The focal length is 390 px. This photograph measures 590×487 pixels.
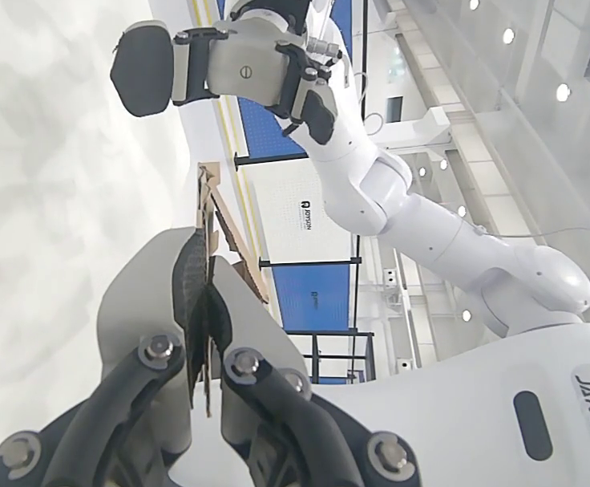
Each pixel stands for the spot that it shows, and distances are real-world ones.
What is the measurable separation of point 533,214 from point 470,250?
540.9cm

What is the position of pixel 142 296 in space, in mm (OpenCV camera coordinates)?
(-39, 14, 94)

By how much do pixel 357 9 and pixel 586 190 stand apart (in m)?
3.375

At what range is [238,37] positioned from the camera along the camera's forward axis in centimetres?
26.8

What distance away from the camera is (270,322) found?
105 millimetres

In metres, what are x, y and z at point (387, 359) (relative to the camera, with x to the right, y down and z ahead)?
(1.226, 1.560, 5.427)

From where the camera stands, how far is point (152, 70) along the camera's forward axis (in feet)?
0.814

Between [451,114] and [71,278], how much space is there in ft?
22.080

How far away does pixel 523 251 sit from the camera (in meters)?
0.614

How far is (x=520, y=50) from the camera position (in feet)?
17.520

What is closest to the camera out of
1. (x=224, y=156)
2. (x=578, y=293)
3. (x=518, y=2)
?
(x=578, y=293)

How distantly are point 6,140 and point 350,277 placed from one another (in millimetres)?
4180

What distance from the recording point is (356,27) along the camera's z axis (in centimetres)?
294.6

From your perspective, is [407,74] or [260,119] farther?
[407,74]

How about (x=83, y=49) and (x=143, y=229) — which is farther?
(x=143, y=229)

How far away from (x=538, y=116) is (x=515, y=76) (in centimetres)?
64.6

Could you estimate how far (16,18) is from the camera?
27.9 centimetres

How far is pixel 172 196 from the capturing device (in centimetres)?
64.2

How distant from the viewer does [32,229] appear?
0.291 m

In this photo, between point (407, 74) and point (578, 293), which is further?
point (407, 74)

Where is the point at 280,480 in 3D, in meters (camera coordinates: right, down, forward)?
(-0.002, 0.048, 0.076)

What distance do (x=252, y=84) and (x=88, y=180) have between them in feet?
0.715

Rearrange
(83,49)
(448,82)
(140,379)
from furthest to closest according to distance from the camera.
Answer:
(448,82) > (83,49) > (140,379)
